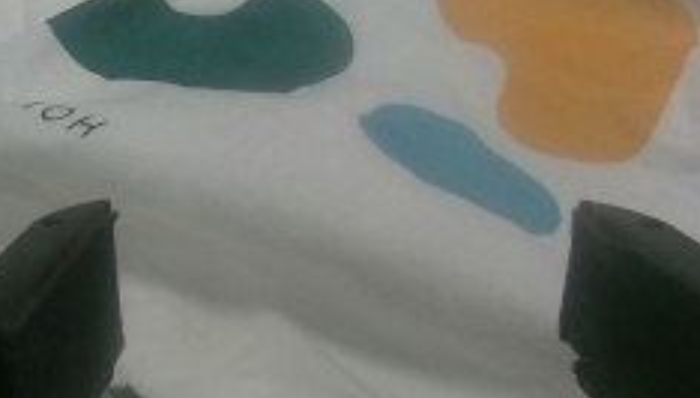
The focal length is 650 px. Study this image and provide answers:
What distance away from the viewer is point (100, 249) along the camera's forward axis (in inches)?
3.34

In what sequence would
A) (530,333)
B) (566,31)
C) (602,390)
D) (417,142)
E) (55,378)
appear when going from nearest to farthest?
(55,378), (602,390), (530,333), (417,142), (566,31)

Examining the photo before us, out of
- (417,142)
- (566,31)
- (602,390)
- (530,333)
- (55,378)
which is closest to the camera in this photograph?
(55,378)

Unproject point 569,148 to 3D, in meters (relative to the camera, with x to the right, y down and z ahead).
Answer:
(0.077, -0.018, 0.240)

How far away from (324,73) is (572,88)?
0.095 metres

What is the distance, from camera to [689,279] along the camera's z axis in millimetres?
80

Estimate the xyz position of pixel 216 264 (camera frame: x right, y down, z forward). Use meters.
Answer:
(-0.035, 0.017, 0.166)

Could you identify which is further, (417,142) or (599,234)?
(417,142)

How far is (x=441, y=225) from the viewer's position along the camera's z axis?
0.542ft

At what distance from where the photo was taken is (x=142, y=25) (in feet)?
0.818

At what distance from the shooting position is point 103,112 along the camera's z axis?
0.173m

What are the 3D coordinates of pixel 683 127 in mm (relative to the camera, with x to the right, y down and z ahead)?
(115, -25, 238)

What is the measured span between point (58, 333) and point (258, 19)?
21.2 cm

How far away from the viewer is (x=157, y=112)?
0.177 meters

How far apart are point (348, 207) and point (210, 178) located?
0.035 m

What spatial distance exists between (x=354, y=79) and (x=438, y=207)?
0.340 feet

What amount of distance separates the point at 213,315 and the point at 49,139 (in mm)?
64

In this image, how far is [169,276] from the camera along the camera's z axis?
16.9 centimetres

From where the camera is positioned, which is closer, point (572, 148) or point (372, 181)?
point (372, 181)

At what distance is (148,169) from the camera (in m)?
0.161

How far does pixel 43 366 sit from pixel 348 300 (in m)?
0.097

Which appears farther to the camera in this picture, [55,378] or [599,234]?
[599,234]

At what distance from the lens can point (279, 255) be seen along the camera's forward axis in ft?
0.529
